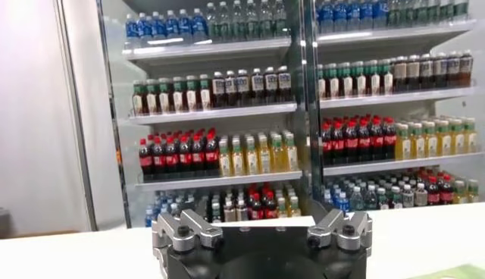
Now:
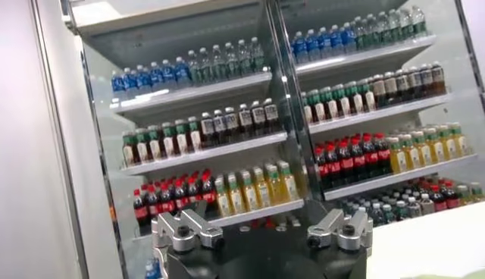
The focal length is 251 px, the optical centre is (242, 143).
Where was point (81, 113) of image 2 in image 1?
[93, 54]
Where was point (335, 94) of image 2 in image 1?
[353, 71]
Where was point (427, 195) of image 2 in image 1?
[422, 185]
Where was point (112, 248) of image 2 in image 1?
[117, 186]
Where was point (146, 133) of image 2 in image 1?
[157, 84]
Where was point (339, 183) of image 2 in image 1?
[339, 160]
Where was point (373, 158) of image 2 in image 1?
[378, 142]
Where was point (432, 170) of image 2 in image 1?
[434, 162]
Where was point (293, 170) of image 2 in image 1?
[297, 142]
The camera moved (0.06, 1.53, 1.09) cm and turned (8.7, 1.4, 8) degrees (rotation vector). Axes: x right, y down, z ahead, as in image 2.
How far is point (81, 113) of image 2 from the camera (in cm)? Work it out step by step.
Same point in image 1: (93, 54)
Lens distortion: small
With the camera's turn undone = (93, 54) rotated by (-8.7, -1.4, -8) degrees = (82, 115)
Parallax in y = 115 − 113 = 2 px, too small to triangulate
Depth ≈ 190.1 cm
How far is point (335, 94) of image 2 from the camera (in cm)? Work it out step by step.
Same point in image 1: (353, 71)
Lens distortion: small
With the camera's turn undone = (353, 71) rotated by (-8.7, -1.4, -8) degrees = (334, 98)
Parallax in y = 98 − 94 = 4 px, too small to triangulate
Depth ≈ 141.0 cm
